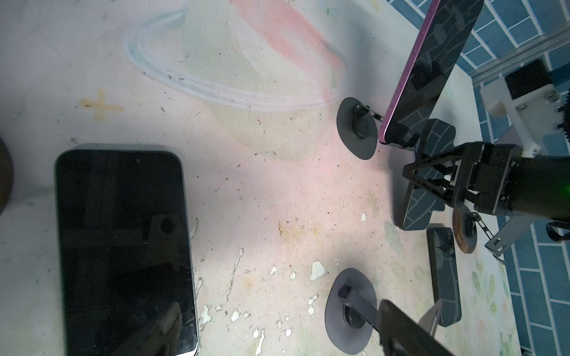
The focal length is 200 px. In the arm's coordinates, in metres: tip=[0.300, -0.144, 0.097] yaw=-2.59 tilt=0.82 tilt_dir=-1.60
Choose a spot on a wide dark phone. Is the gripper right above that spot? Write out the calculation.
Wide dark phone: at (129, 307)
Spot straight below the gripper: (221, 278)
Offset right in the image ≈ -0.062 m
Offset up in the image ≈ -0.010 m
Image right, in the arm's axes = (cos(yaw), sin(yaw)) = (cos(-2.59), sin(-2.59)) = (-0.852, -0.524)
Image up, in the arm's axes = (-sin(yaw), cos(yaw)) = (0.524, -0.852)
Move = offset right * image right + offset up * image up = -0.062 * (-0.852, -0.524) + (-0.010) * (0.524, -0.852) = (0.048, 0.041) m
Goal = tip + move = (0.300, -0.144) + (0.048, 0.041) = (0.348, -0.103) m
Length of the move = sqrt(0.048^2 + 0.041^2) = 0.063 m
Lined up (within 0.02 m)? 0.063 >= 0.02, so no
